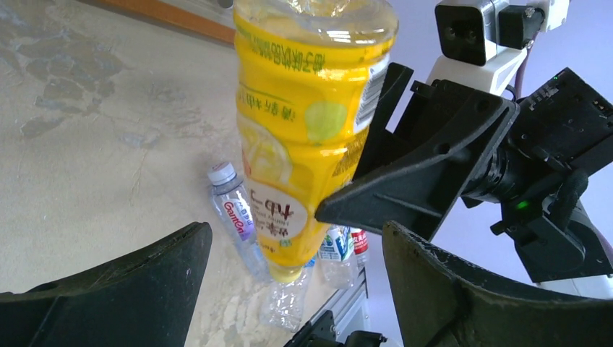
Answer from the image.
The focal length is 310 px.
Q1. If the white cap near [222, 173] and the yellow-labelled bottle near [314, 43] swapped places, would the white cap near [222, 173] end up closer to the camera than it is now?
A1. Yes

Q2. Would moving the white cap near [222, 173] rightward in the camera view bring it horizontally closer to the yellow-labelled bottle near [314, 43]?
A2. Yes

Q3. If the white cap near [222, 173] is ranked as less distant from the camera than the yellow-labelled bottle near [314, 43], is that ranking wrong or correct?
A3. Wrong

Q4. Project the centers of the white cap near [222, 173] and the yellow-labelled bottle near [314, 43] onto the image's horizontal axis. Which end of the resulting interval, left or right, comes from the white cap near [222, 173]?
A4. Left

